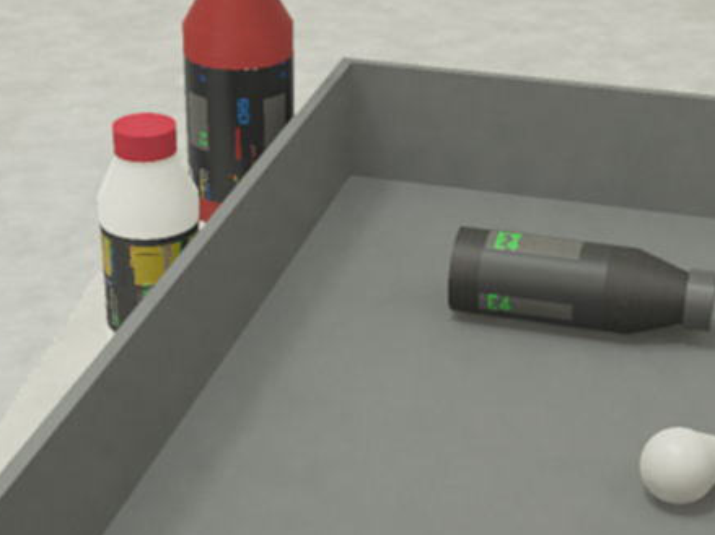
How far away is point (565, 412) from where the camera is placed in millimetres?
773

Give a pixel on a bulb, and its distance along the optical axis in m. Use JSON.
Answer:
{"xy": [694, 461], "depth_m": 0.690}

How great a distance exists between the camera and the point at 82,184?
2.668 metres

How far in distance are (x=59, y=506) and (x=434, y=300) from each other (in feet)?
0.945

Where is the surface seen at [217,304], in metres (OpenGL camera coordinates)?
(-0.066, -0.018, -0.793)

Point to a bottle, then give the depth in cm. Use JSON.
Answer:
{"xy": [575, 283], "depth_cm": 81.8}

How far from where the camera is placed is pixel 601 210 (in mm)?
969

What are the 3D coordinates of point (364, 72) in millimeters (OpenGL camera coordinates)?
(4, 114, -978)

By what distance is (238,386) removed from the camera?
0.791 m

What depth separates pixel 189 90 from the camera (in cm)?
92.8

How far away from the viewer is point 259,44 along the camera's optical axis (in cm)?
90.4

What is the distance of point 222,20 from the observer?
0.901m

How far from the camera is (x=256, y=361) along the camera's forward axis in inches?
31.95
